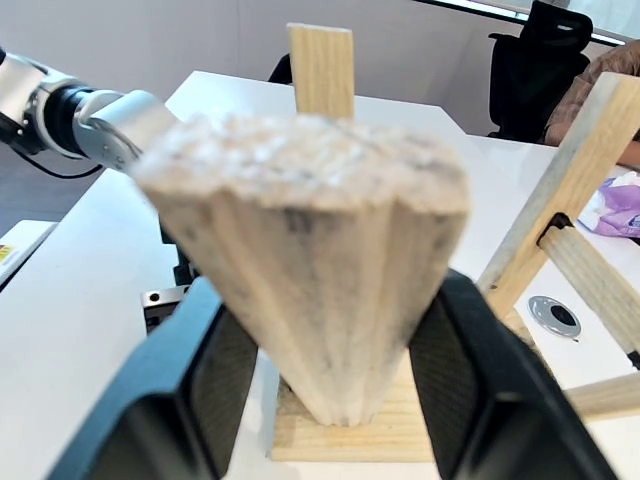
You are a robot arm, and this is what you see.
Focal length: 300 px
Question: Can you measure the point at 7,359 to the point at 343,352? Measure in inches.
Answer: That's roughly 11.9 inches.

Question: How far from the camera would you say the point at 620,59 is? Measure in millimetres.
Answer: 798 millimetres or so.

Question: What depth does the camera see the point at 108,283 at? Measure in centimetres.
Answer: Somewhere near 29.7 centimetres.

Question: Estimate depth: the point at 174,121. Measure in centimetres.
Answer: About 26.1 centimetres.

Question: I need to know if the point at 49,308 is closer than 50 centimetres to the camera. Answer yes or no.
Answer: yes

